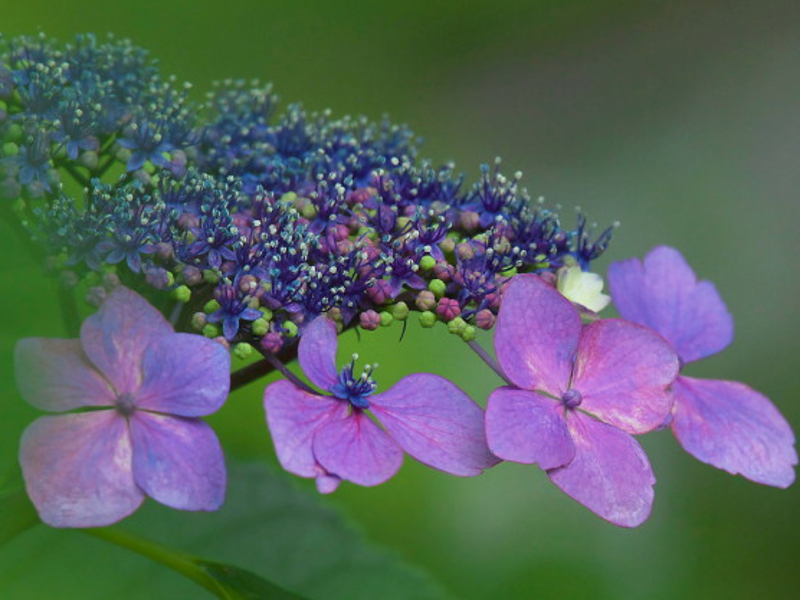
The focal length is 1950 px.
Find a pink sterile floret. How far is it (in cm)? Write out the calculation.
Location: (579, 397)
Opposite edges: (518, 275), (639, 523)
Size in the image = √((639 - 518)² + (523 - 275)²) = 276 px
Physical size ≈ 3.4 cm
Distance from the camera = focal length × physical size / size in the image = 1950 × 3.4 / 276 = 24.0 cm
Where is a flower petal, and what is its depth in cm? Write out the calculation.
Location: (734, 430)
Opposite edges: (676, 392), (794, 471)
Size in the image = √((794 - 676)² + (471 - 392)²) = 142 px
Physical size ≈ 1.9 cm
Distance from the camera = focal length × physical size / size in the image = 1950 × 1.9 / 142 = 26.1 cm
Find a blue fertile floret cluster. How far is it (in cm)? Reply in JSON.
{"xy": [222, 193], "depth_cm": 24.3}
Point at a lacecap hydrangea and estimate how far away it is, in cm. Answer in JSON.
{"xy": [294, 282], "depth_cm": 23.7}
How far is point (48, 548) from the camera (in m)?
0.314
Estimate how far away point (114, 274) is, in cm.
23.5
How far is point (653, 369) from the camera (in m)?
0.246
